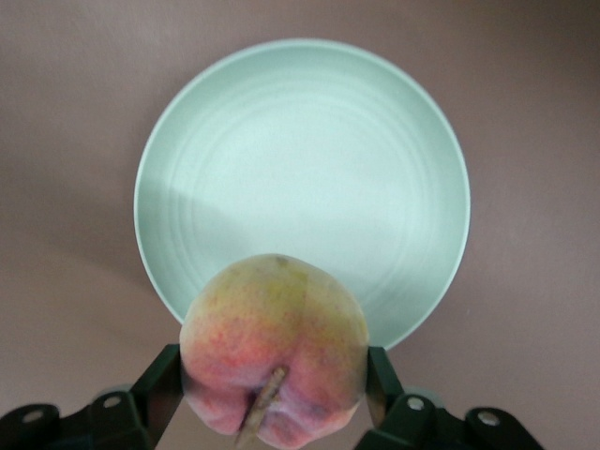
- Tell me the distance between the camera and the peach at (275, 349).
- Approx. 132 millimeters.
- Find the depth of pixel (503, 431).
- Approx. 94 millimeters.
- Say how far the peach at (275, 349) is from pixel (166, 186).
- Approx. 163 millimeters.
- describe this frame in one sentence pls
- A black two-finger gripper holds a peach over the near edge of a pale green plate on a brownish surface.
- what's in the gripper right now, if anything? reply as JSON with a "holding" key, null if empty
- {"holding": "peach"}
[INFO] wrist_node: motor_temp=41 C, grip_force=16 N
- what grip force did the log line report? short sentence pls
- The log reported a grip force of 16 N.
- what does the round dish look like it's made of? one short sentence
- It looks like plastic, though glazed ceramic is possible.
